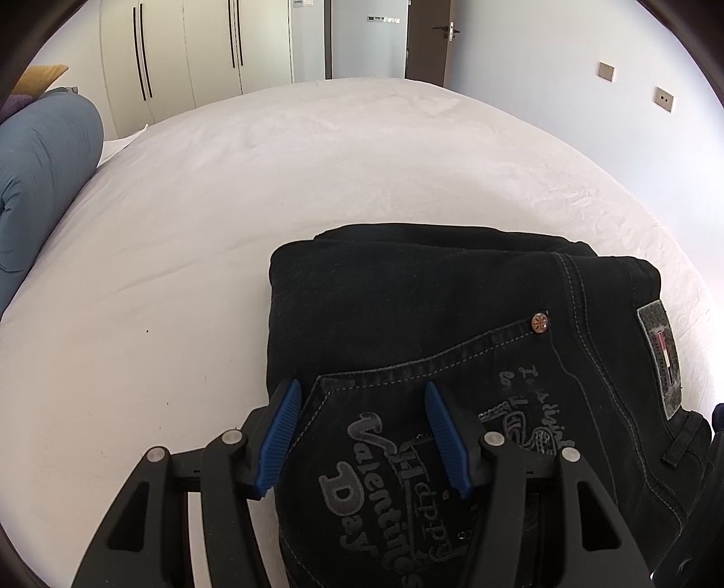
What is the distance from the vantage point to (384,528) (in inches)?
3.16

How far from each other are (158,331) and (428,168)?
0.962ft

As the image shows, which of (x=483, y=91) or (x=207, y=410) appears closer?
(x=207, y=410)

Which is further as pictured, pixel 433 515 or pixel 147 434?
pixel 147 434

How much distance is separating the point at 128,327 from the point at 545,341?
0.905ft

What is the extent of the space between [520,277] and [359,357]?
0.310 feet

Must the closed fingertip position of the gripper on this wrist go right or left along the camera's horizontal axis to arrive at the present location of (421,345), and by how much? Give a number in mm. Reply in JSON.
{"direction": "right", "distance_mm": 27}

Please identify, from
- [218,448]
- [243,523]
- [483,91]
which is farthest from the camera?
[483,91]

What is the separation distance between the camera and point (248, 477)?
62mm

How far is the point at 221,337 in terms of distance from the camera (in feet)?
0.508

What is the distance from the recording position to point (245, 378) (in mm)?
139

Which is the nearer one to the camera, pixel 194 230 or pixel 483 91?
pixel 194 230

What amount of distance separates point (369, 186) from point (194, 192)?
0.218 meters

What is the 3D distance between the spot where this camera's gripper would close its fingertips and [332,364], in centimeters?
2.0

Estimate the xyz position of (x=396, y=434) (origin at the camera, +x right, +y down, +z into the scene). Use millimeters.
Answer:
(14, 49, 102)

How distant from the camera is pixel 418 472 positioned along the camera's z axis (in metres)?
0.091

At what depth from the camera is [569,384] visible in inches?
3.81

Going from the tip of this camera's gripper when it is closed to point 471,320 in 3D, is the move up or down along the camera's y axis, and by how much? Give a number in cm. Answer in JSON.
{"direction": "up", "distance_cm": 3.0}

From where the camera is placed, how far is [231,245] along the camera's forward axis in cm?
20.4

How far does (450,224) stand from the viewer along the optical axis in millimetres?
202

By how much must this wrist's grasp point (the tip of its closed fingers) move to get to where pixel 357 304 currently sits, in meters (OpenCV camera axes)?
(-0.001, -0.038, 0.002)

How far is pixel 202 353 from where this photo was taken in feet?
0.485

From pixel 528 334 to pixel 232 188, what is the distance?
30.8 centimetres

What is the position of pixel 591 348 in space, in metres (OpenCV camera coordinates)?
(0.118, 0.019, 0.104)

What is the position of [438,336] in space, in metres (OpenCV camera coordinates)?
(0.035, 0.012, 0.122)

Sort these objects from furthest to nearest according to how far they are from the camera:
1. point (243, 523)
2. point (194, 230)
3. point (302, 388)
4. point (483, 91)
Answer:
point (483, 91)
point (194, 230)
point (302, 388)
point (243, 523)

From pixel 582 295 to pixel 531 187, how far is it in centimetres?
20.6
